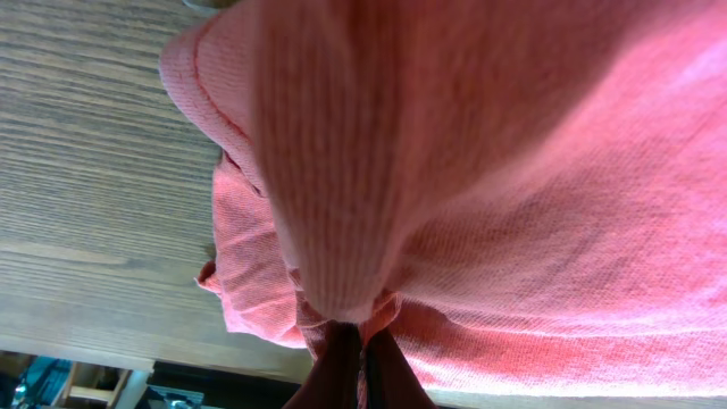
Checking the point at (206, 255) against the point at (43, 30), the farther from the camera turns out to be the point at (206, 255).
Going straight from the point at (93, 375) to the point at (108, 26) covers 2485 mm.
Judging by eye, the point at (93, 375) is 1926 mm from the camera.
Checking the point at (108, 26) against the point at (124, 312), the farther from the camera turns out to be the point at (124, 312).
The front-to-back separation from the point at (329, 345) back to the point at (124, 236) is 79 mm.
The straight-line distance between the point at (43, 30) and the point at (124, 312) is 204 mm.
